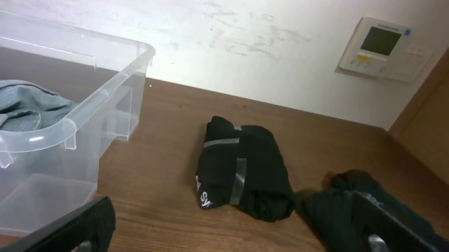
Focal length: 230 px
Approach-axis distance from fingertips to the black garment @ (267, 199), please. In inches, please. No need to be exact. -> 6 in.
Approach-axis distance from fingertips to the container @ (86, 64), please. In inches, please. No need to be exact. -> 13 in.
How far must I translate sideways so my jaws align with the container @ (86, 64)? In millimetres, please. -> 233 mm left.
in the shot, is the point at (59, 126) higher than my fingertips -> Yes.
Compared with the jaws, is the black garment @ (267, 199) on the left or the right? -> Right.
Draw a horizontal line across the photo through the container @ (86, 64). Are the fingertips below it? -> Yes.
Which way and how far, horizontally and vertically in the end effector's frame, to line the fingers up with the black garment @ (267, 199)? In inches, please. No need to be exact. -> 2 in right / 5 in down.
